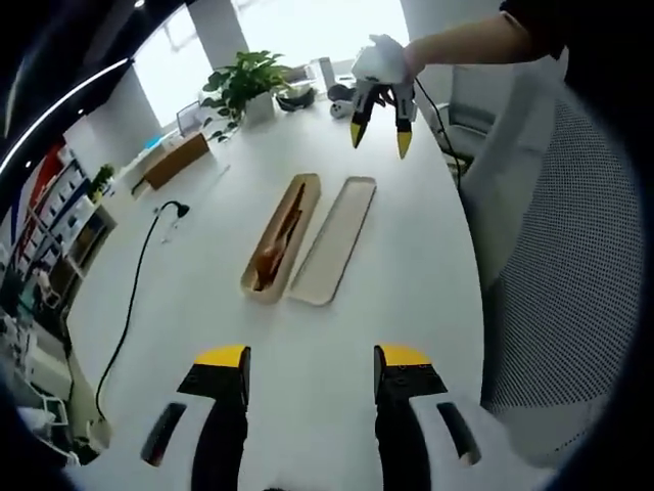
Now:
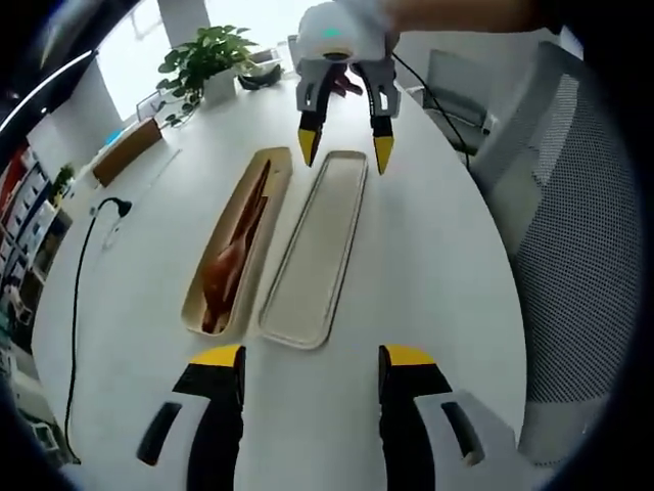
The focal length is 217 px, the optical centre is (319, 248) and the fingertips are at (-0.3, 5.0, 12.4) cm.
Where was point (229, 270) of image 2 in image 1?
[274, 257]
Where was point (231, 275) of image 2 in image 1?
[275, 259]
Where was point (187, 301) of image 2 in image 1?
[245, 273]
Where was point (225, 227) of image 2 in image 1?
[272, 230]
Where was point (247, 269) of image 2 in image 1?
[285, 259]
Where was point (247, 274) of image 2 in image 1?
[285, 262]
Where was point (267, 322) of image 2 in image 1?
[295, 288]
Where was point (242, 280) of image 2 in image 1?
[282, 264]
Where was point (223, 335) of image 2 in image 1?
[267, 293]
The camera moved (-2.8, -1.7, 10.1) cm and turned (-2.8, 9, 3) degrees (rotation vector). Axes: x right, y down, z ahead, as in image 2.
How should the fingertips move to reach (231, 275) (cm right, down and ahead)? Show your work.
Match in image 1: (275, 259)
Lens distortion: small
Without the rotation = (275, 259) rotated by (2.8, -9, -3) degrees = (239, 252)
Shift in y = 252 - 275 = -23 px
Pixels from centre = 252 - 248 = 4 px
Depth = (focal length × move down - pixels from centre × move ahead) / shift = (217 × (-1.7) - 4 × 10.1) / (-23) = (-368.9 - 40.4) / (-23) = -409.3 / (-23) = 17.8 cm
Right of the camera ≈ -7.7 cm
Down from the camera ≈ 2.4 cm
Offset = (right, down, depth) - fingertips = (-7.7, 2.4, 17.8) - (-0.3, 5.0, 12.4) = (-7.4, -2.6, 5.4) cm
Would the fingertips close on that exact spot? no
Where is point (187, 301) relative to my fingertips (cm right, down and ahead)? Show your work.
Match in image 1: (245, 273)
Lens distortion: too large to triangulate
Estimated depth ≈ 15.2 cm
Right of the camera ≈ -10.9 cm
Down from the camera ≈ 4.4 cm
Offset = (right, down, depth) - fingertips = (-10.9, 4.4, 15.2) - (-0.3, 5.0, 12.4) = (-10.6, -0.6, 2.8) cm
Would the fingertips close on that exact spot? no
